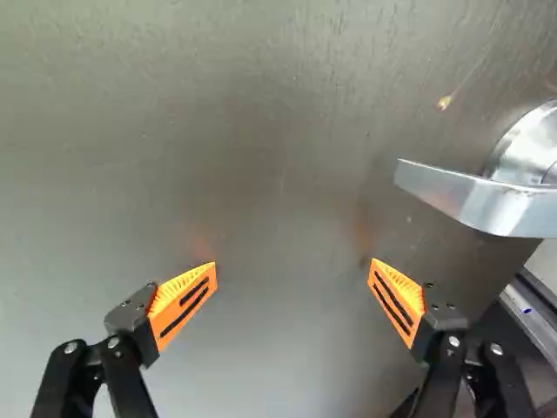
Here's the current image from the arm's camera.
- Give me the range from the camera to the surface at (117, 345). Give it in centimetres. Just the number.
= 9.2
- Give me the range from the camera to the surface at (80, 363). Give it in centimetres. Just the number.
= 8.9
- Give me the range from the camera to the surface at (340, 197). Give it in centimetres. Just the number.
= 18.4
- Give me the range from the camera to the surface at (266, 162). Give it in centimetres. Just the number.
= 16.0
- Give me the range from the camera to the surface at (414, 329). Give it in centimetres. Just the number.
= 11.9
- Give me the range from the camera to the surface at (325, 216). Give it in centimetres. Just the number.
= 18.6
